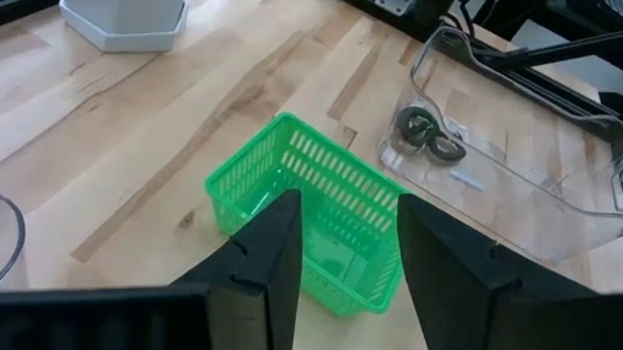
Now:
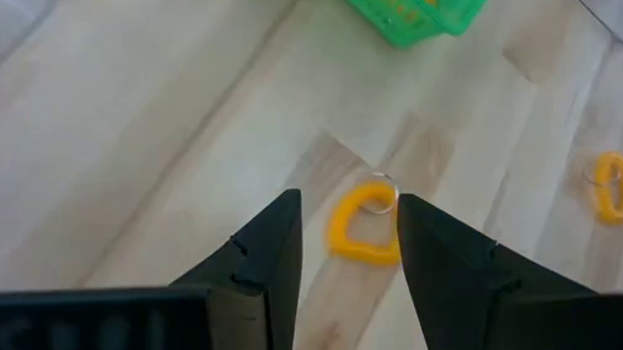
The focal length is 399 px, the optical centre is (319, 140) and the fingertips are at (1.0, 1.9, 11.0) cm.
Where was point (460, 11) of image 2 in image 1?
[380, 292]
